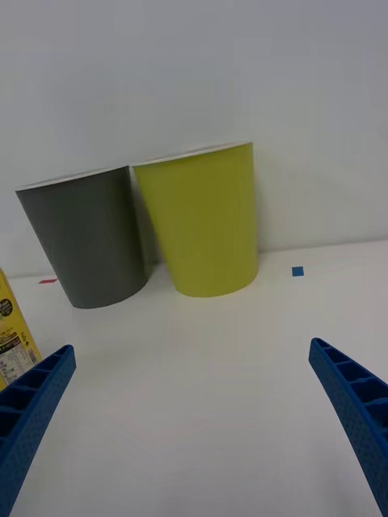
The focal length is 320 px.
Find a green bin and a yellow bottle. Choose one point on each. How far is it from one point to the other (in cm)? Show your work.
Green bin: pixel (207, 227), depth ≈ 48.5 cm
Yellow bottle: pixel (13, 339), depth ≈ 35.2 cm
Difference in the image plane ≈ 26.3 cm
Depth difference = 48.5 - 35.2 = 13.3 cm
Straight-line distance = sqrt(difference in the image plane^2 + depth difference^2) = sqrt(26.3^2 + 13.3^2) = 29.5 cm
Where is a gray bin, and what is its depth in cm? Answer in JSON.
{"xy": [89, 242], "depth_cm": 52.1}
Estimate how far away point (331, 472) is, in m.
0.239
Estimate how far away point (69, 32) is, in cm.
56.1
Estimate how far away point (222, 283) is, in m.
0.525
